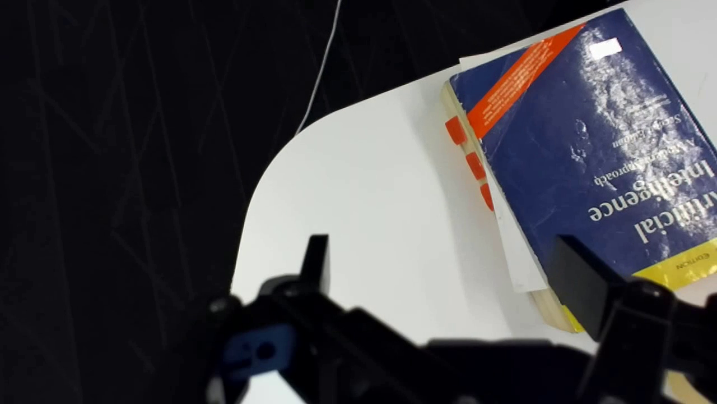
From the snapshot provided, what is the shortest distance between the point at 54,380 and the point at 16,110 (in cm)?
83.5

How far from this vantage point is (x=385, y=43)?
1248 millimetres

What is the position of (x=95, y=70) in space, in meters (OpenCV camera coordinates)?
(-0.844, -0.421, 1.304)

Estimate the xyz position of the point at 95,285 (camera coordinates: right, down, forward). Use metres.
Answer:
(-0.758, 0.233, 1.171)

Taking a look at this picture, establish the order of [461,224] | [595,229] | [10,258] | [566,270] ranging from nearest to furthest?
[566,270]
[595,229]
[461,224]
[10,258]

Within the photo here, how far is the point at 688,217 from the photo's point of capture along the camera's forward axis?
1.113 feet

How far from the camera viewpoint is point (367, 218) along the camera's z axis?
0.41 m

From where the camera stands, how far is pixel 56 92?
130.0 centimetres

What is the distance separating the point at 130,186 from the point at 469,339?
116.3 centimetres

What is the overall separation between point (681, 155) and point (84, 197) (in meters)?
1.40

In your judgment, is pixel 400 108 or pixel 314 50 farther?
pixel 314 50

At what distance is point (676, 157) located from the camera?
13.79 inches

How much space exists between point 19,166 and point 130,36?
0.52m

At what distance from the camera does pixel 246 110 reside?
1235mm

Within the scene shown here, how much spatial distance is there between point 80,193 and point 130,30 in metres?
0.54

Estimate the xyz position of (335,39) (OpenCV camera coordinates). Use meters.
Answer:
(-0.080, -0.502, 1.261)

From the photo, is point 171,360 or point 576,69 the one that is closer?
point 171,360

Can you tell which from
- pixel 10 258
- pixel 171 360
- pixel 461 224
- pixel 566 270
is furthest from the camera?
pixel 10 258

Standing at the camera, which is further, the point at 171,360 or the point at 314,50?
the point at 314,50

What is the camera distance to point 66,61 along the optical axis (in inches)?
51.95

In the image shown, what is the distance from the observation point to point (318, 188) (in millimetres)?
420

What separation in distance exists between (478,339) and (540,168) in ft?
0.54

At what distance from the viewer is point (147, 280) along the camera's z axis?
3.812ft
